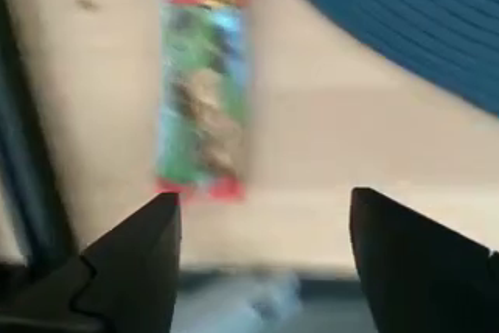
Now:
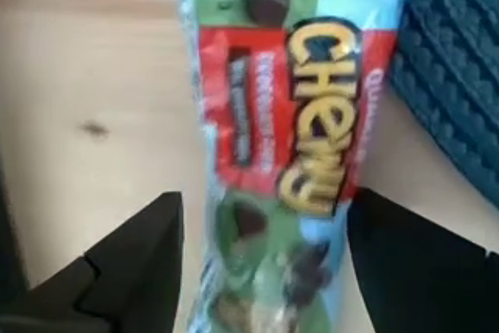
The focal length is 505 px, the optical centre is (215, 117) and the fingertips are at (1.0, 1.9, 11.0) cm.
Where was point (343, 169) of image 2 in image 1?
out of view
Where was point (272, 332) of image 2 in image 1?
[204, 88]
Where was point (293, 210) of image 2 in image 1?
[210, 10]
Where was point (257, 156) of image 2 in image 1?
out of view
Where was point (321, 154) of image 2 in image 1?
out of view
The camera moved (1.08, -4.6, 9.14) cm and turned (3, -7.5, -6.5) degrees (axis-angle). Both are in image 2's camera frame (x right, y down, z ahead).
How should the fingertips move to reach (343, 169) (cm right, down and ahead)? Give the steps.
Same point in image 1: out of view, so can't triangulate
Depth by eye ≈ 9.3 cm
Right of the camera = (x - centre x) * depth / focal length = (343 - 215) * 9.3 / 505 = 2.4 cm
Down from the camera = (y - centre y) * depth / focal length = (169 - 117) * 9.3 / 505 = 1.0 cm
Offset = (right, down, depth) - fingertips = (2.4, 1.0, 9.3) - (1.0, 1.9, 11.0) = (1.4, -0.9, -1.7) cm
Between the fingers? maybe
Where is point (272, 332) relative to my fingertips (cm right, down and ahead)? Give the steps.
Same point in image 1: (204, 88)
Lens distortion: small
Corrected for the turn = (204, 88) rotated by (-3, 7.5, 6.5) degrees = (272, 117)
Parallax in y = 117 - 332 = -215 px
Pixels from centre = 117 - 117 = 0 px
Depth = (focal length * move down - pixels from centre * move ahead) / parallax = (505 * (-4.6) - 0 * 9.14) / (-215) = (-2323 - 0) / (-215) = -2323 / (-215) = 10.8 cm
Right of the camera = (x - centre x) * depth / focal length = (272 - 215) * 10.8 / 505 = 1.2 cm
Down from the camera = (y - centre y) * depth / focal length = (332 - 117) * 10.8 / 505 = 4.6 cm
Offset = (right, down, depth) - fingertips = (1.2, 4.6, 10.8) - (1.0, 1.9, 11.0) = (0.2, 2.7, -0.2) cm
Between the fingers? no
